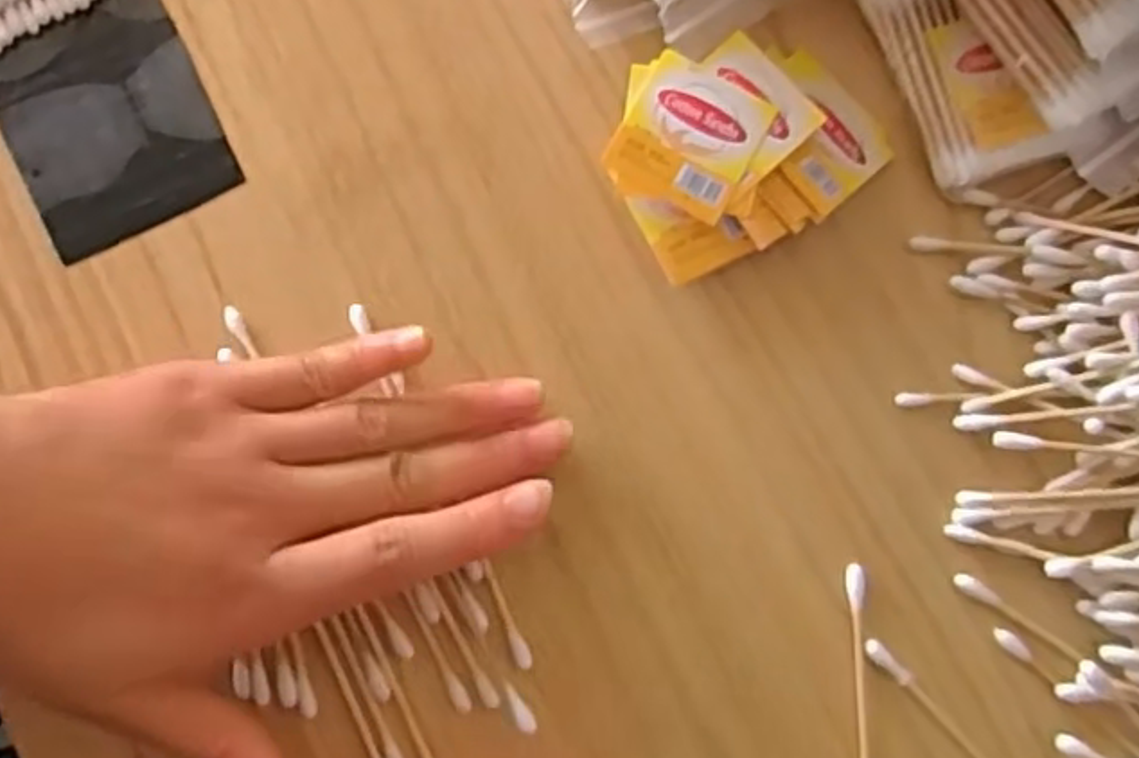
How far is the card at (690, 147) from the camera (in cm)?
32.8
